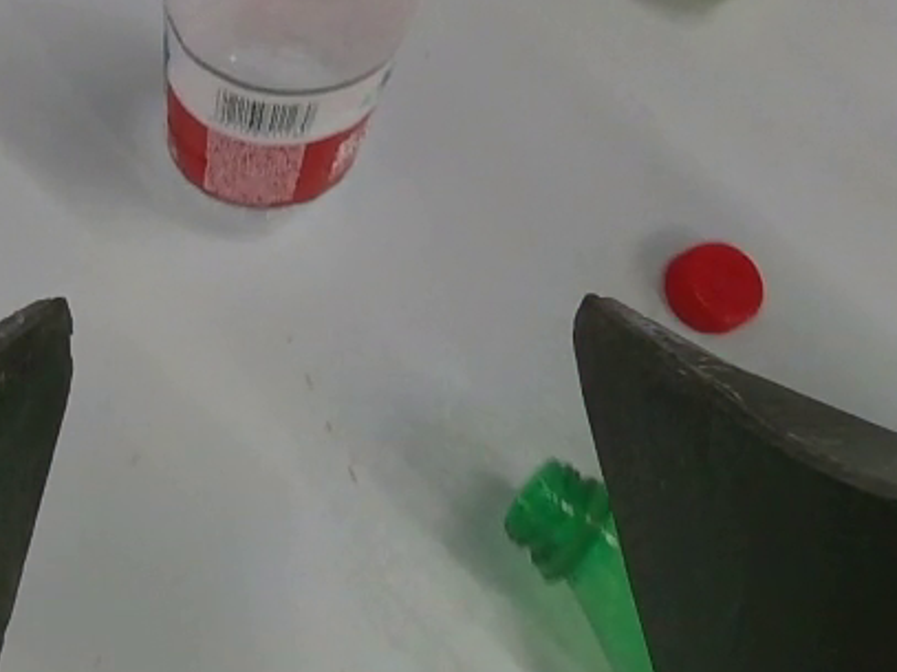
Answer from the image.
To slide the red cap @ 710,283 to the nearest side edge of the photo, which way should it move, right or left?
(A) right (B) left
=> (A)
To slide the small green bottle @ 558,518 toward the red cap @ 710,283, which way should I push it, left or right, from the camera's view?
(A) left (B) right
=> (B)
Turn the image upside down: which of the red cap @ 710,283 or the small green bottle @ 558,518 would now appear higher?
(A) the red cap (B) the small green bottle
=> (B)
